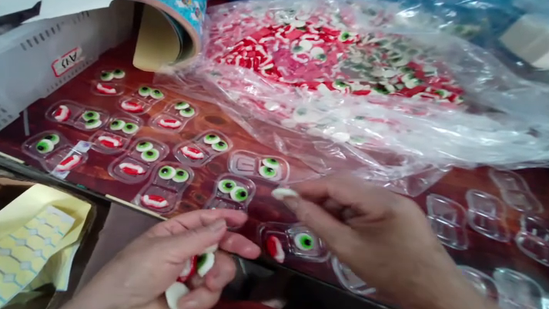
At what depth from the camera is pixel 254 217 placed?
29.5 cm

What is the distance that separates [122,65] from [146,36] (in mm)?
97

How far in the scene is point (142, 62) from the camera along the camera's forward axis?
320mm

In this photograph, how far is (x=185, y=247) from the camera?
175mm

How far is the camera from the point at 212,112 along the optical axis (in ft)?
1.132

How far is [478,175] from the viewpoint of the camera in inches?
18.87

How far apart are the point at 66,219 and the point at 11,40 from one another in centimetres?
42.4

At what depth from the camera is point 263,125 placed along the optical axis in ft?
1.121

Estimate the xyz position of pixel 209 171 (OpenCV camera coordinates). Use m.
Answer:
(-0.080, 0.028, 0.300)

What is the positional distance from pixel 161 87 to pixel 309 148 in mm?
238

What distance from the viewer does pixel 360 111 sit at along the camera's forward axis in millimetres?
400

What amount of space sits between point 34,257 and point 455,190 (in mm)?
676

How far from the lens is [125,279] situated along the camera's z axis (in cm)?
14.9

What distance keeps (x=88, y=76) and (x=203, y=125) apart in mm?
204

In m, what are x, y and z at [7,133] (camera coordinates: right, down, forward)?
(-0.324, -0.030, 0.210)

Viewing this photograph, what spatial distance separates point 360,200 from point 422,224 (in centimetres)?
3.3

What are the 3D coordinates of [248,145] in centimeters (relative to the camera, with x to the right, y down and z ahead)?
(-3.7, -1.6, 34.2)

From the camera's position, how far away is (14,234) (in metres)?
0.367
